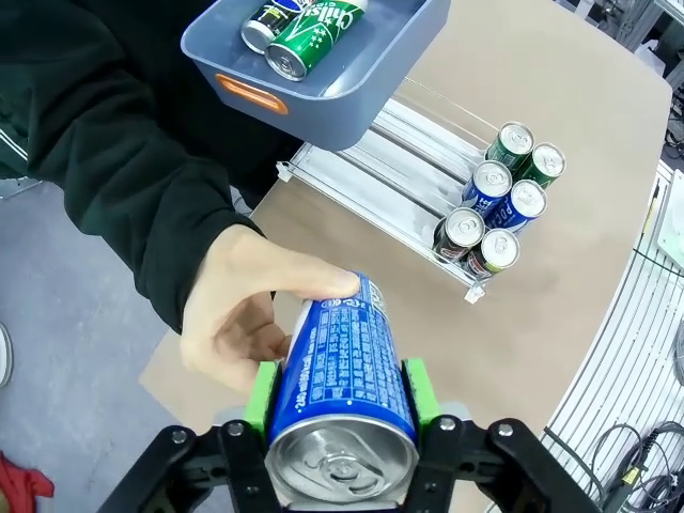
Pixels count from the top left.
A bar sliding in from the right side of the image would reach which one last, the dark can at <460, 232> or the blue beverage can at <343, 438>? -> the blue beverage can
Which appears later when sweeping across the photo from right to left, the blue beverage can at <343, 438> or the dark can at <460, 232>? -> the blue beverage can
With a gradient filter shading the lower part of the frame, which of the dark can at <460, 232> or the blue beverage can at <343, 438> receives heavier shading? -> the blue beverage can
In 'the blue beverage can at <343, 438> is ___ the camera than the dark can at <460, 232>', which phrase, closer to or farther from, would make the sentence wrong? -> farther from
